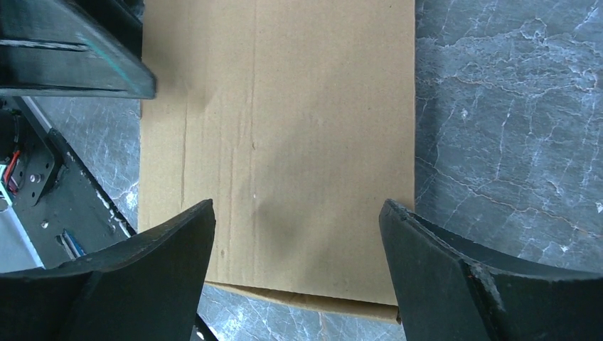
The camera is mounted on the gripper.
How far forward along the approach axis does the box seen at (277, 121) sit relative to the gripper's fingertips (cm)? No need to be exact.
roughly 5 centimetres
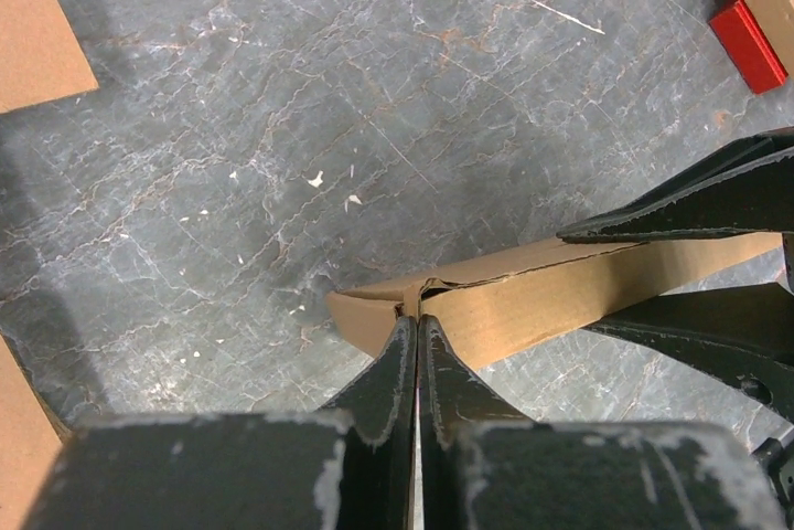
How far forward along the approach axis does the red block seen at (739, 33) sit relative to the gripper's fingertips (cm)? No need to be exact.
roughly 32 centimetres
